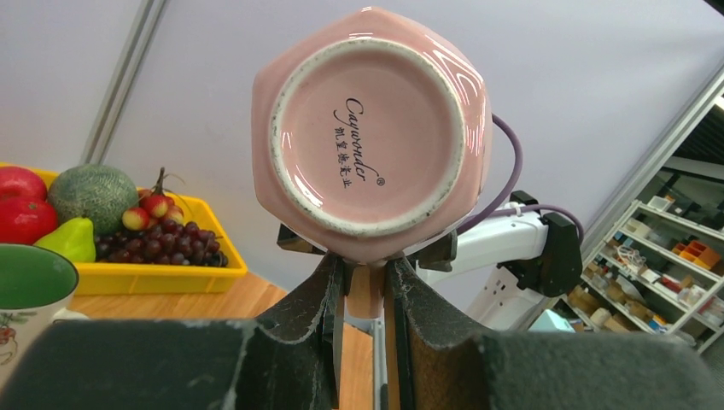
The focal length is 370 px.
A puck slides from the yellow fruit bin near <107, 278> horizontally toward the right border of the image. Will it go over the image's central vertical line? yes
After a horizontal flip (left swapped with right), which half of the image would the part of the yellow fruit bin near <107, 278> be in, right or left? right
